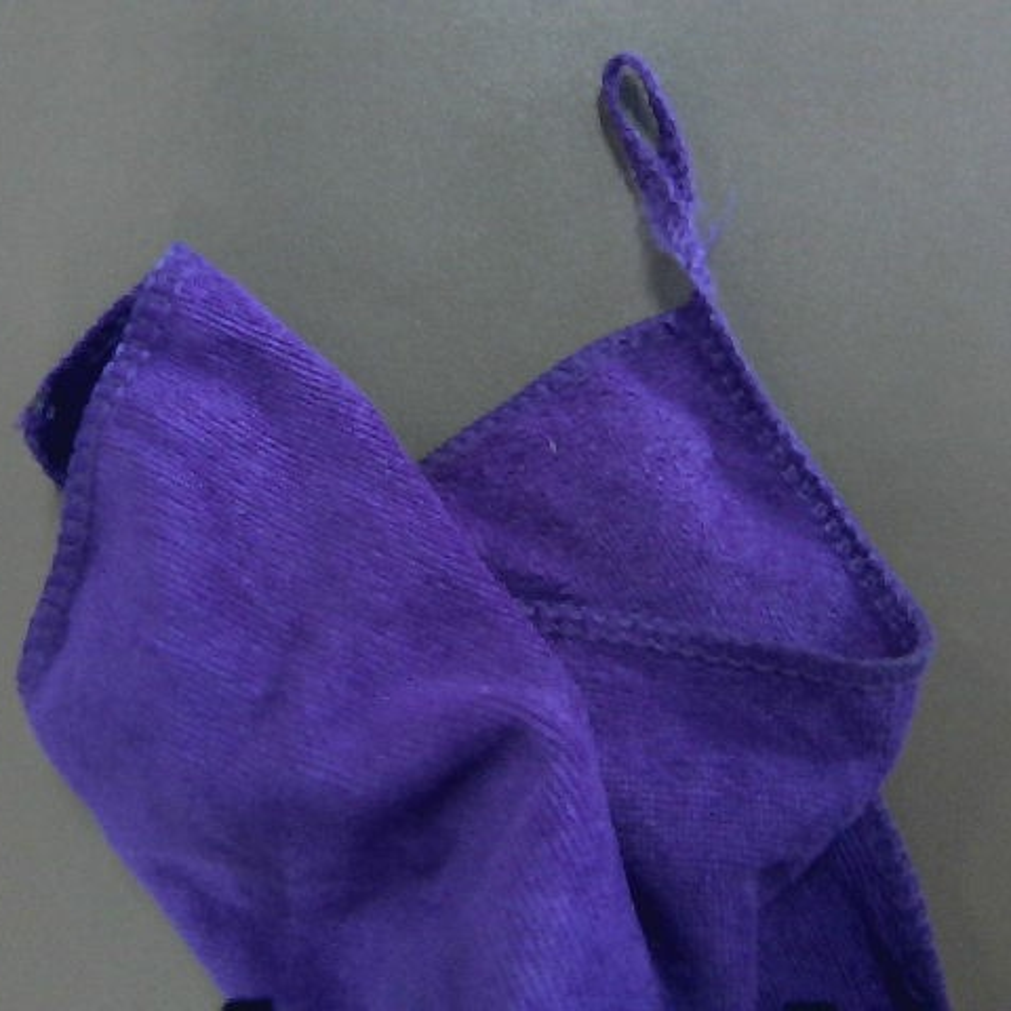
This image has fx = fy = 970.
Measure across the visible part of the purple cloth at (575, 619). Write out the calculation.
Real size ~ 13.9 cm
Edges: (101, 824), (842, 505)
Apparent size = sqrt((842 - 101)**2 + (824 - 505)**2) = 807 px
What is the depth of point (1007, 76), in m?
0.176
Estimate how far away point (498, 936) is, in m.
0.135
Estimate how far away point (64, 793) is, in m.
0.185
